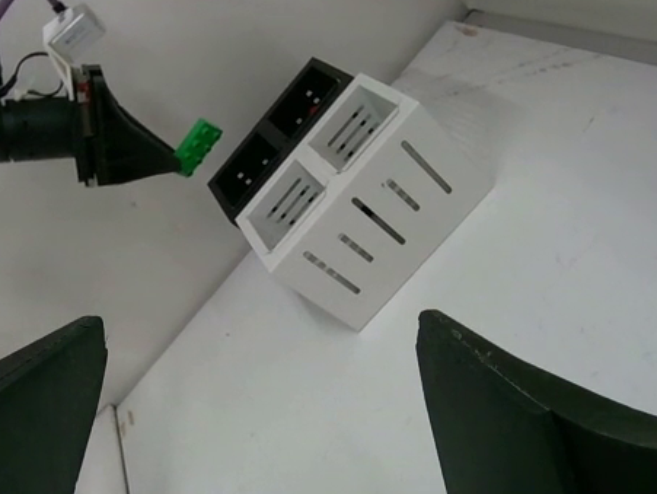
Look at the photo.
Work out which of the spot at (491, 268) and the spot at (421, 37) is closer to the camera. The spot at (491, 268).
Estimate, in the real 3D scene, the distance from the spot at (60, 91) to the spot at (139, 219). 181 millimeters.
Estimate depth: the spot at (104, 456). 755 millimeters.
i need the depth for the spot at (139, 219) 704 millimeters.
Compute the depth of the spot at (60, 91) in camera coordinates. 589 millimeters.
Which is nearest the camera out of the spot at (512, 13) and the spot at (8, 433)? The spot at (8, 433).
